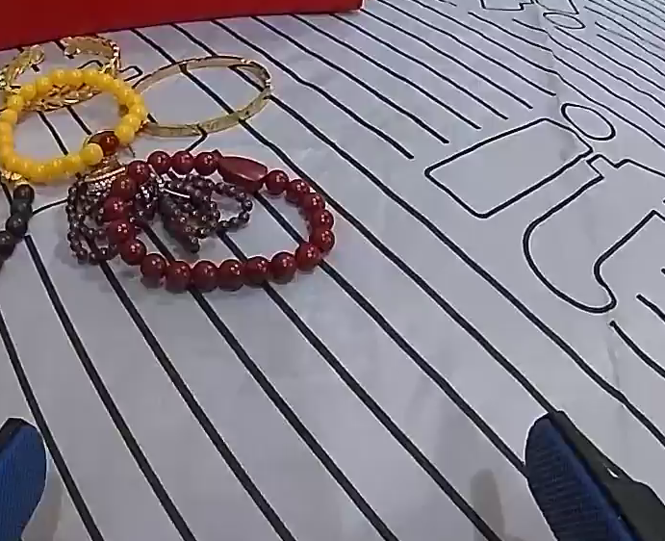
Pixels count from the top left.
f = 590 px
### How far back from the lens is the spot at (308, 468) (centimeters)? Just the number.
13.6

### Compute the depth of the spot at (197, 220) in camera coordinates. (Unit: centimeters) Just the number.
18.1

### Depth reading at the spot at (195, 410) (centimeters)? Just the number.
14.3

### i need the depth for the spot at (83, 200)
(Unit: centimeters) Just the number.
18.6

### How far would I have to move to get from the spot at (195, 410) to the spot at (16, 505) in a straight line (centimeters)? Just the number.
5.5

